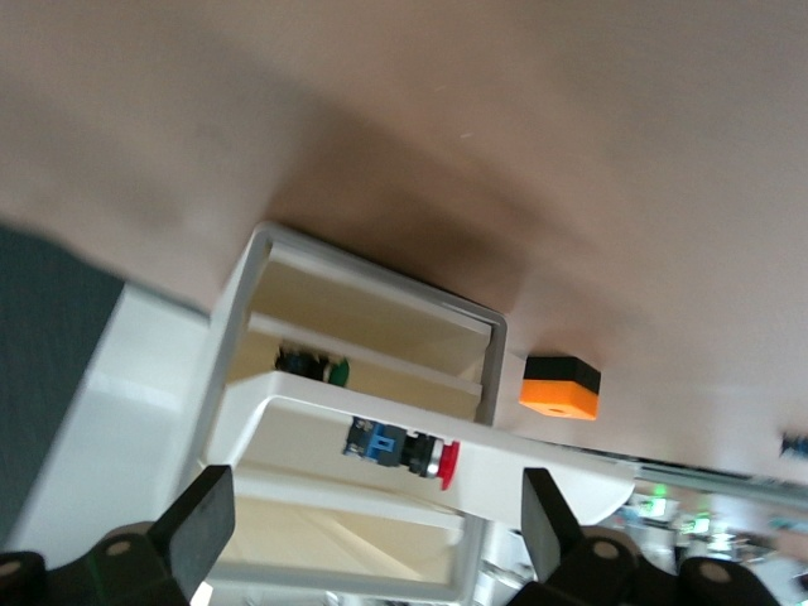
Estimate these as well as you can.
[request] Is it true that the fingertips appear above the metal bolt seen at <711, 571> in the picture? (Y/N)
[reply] Y
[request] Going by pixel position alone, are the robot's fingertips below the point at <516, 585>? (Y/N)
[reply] N
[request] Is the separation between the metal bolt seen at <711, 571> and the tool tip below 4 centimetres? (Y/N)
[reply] N
